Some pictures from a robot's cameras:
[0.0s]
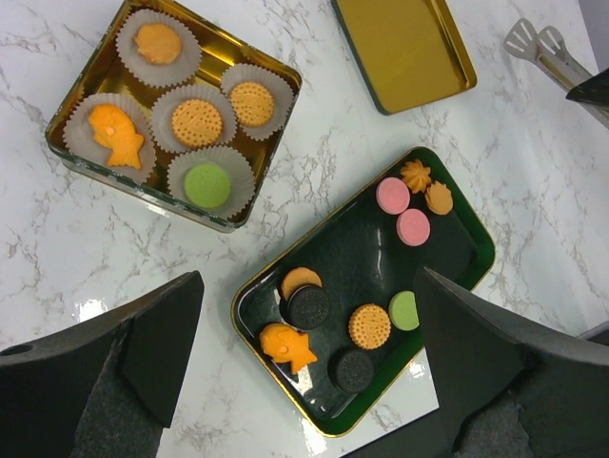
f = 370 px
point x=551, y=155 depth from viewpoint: 57.7 centimetres
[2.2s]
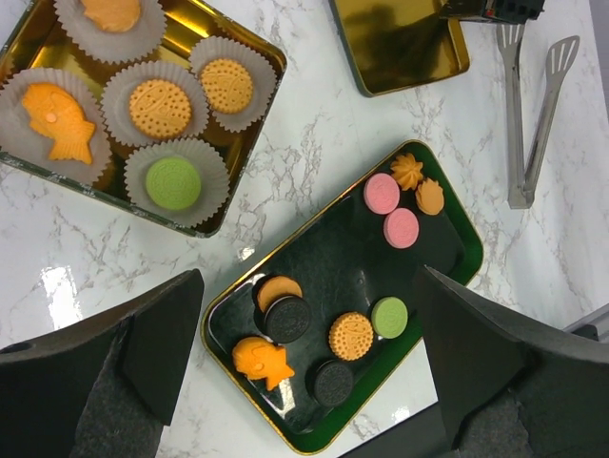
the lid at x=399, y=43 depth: 43.5 centimetres
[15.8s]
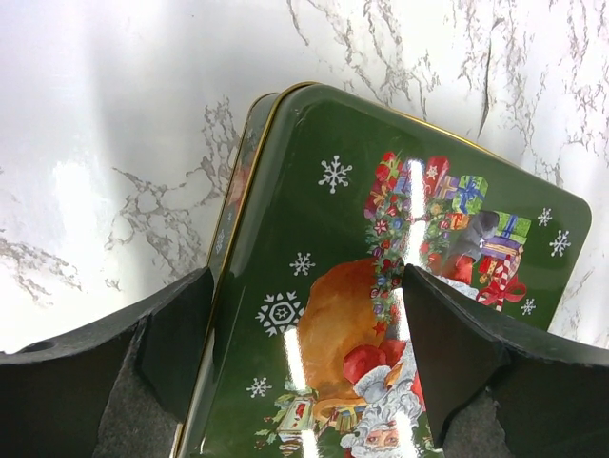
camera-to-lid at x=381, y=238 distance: 14.3 centimetres
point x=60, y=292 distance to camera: 16.4 centimetres
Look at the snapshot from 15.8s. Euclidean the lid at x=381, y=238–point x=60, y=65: 14.0 centimetres
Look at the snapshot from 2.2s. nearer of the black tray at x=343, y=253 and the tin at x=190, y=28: the tin
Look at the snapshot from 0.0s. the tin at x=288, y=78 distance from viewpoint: 38.1 centimetres
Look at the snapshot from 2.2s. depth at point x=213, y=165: 31.2 centimetres
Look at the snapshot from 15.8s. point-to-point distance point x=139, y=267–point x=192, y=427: 7.5 centimetres
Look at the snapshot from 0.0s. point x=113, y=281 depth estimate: 33.2 centimetres
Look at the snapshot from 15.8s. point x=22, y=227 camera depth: 15.1 centimetres
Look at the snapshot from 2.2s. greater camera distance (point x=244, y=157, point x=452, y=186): point x=452, y=186
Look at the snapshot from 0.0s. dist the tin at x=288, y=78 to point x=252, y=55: 4.2 centimetres
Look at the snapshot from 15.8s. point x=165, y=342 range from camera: 10.1 centimetres
